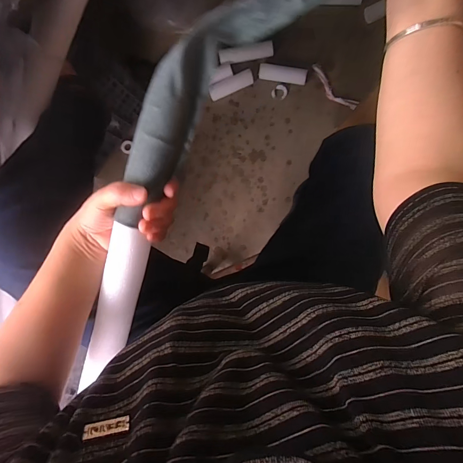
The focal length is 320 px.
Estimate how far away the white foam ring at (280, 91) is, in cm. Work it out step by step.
Edges: (271, 92), (288, 92)
Actual size ~ 5.4 cm
Size in the image = 288 - 271 = 17 px
Depth = focal length * actual size / size in the image = 320 * 5.4 / 17 = 101.6 cm
